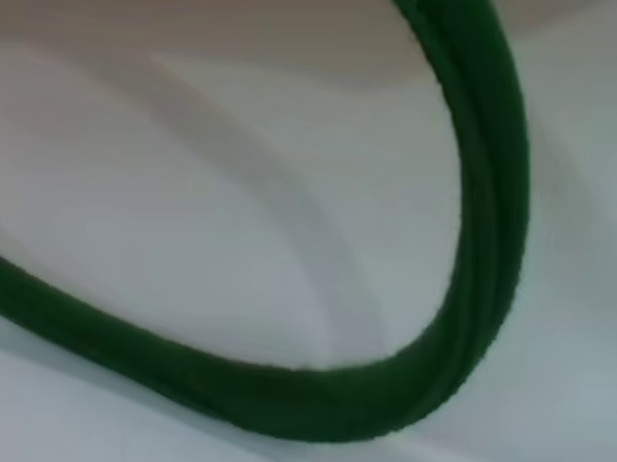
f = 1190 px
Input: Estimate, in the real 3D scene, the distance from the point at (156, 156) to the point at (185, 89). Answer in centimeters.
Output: 2.6 cm
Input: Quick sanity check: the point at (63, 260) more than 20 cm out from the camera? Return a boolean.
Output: true
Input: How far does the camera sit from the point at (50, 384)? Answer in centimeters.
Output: 26.4 cm
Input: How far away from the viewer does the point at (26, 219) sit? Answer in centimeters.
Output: 29.2 cm
